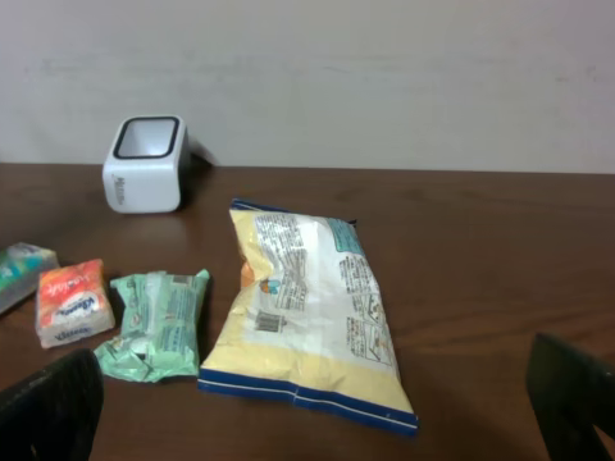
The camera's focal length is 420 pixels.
Operator: Tell me the sideways offset of the teal packet at (150, 354) relative to the end effector. Measure in centimeters. Format: JSON Use signs: + is right.
Robot: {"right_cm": -10.4}
Operator: The teal packet at (150, 354): how far in front of the fingers, along the direction the hand points? Measure in centimeters. Format: JSON
Robot: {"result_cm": 14.4}
Operator: How far past the fingertips, in the pointing direction, is the bag at (304, 351)? Measure in centimeters. Format: JSON
Robot: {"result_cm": 12.1}
